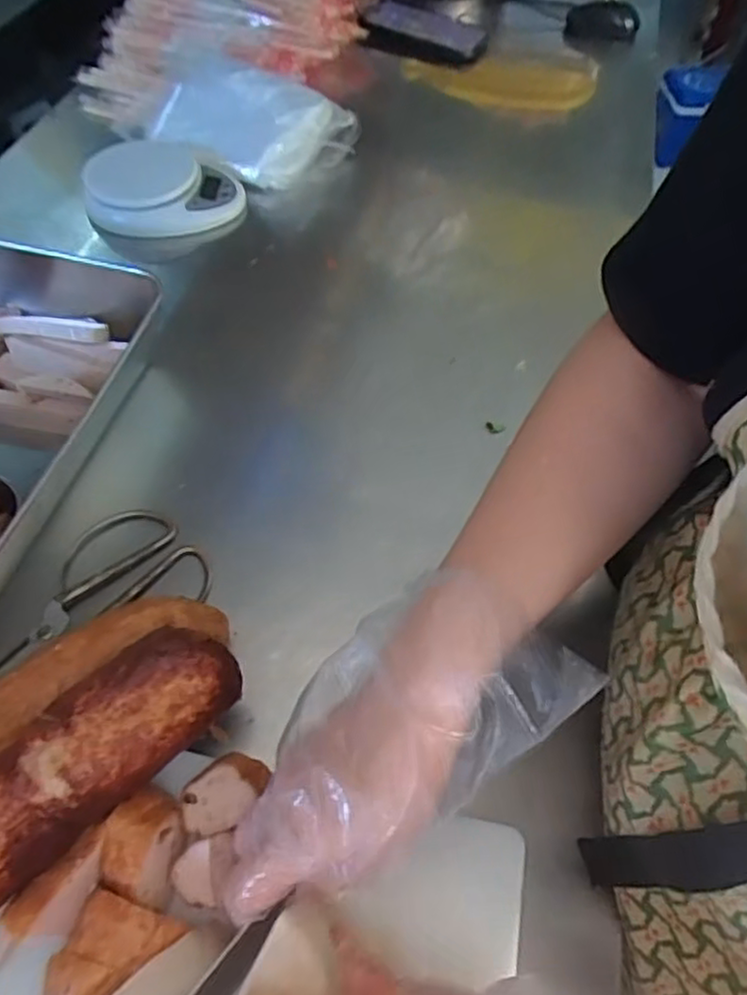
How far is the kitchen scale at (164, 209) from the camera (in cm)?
71.4
